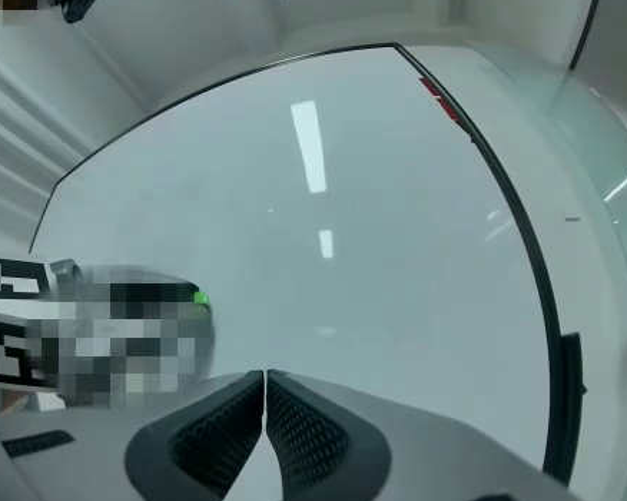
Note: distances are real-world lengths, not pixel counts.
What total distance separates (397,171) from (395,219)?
0.212ft

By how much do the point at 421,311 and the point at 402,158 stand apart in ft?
0.57

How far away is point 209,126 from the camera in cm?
34.0

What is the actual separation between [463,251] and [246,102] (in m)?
0.41

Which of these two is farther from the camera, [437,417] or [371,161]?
[371,161]

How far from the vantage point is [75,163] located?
689 mm

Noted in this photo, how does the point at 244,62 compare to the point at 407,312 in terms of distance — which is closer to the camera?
the point at 407,312

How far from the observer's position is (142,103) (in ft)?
4.79

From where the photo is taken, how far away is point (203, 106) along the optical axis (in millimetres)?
381

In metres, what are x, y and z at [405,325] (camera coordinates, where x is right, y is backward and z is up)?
(0.081, -0.180, -0.063)

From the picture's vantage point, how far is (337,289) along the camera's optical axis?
19.9 centimetres

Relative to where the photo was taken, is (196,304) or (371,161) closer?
(196,304)

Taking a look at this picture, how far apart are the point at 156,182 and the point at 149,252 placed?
0.466 ft

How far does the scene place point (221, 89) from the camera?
40.0cm

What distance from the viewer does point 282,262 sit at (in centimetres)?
21.6

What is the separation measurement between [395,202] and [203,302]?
228 mm

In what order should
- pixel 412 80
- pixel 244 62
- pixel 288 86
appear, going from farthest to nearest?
pixel 244 62 → pixel 288 86 → pixel 412 80

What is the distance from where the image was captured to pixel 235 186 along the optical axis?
0.873 feet

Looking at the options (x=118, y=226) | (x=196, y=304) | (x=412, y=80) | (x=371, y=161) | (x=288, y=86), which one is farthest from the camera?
(x=288, y=86)

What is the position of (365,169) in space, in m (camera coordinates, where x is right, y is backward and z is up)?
(0.062, -0.248, 0.093)

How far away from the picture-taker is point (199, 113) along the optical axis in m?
0.37

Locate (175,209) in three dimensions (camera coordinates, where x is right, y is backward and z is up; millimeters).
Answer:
(-196, -270, 62)

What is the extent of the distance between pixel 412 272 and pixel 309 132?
22.4cm
